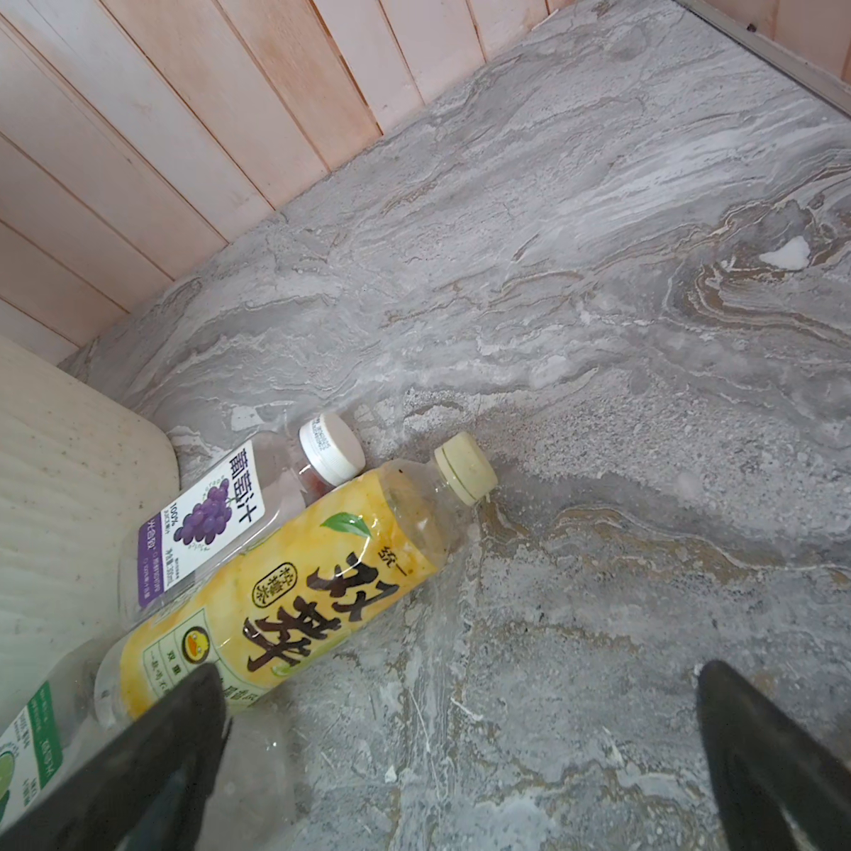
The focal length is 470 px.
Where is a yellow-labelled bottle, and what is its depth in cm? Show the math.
Position in the image: (286, 601)
Opposite edges: (107, 725), (486, 462)
Size in pixels = sqrt((486 - 107)^2 + (725 - 462)^2) = 461 px
Actual size: about 21.0 cm
Distance from the camera = focal length * actual size / size in pixels = 470 * 21.0 / 461 = 21.4 cm
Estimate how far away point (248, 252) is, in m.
0.459
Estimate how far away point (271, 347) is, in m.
0.384
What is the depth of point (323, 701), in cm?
24.4
